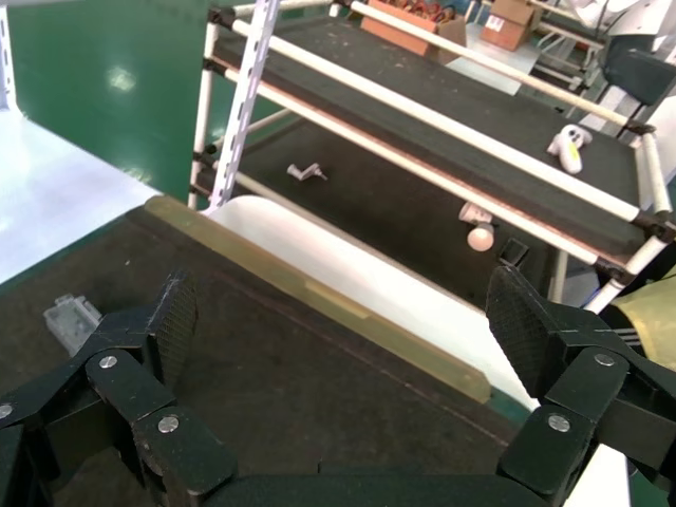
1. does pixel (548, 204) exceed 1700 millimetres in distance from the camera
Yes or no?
No.
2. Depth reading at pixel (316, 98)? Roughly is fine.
Around 1012 millimetres.
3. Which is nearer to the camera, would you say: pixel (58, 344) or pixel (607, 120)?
Should be pixel (58, 344).
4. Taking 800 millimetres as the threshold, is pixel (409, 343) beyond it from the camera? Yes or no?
No.
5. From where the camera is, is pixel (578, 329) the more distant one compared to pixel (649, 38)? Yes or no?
No.
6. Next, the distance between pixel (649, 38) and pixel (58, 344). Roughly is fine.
Estimated: 1715 millimetres.
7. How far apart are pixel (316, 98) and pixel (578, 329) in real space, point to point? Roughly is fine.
Roughly 966 millimetres.
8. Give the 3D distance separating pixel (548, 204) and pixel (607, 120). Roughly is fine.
671 millimetres
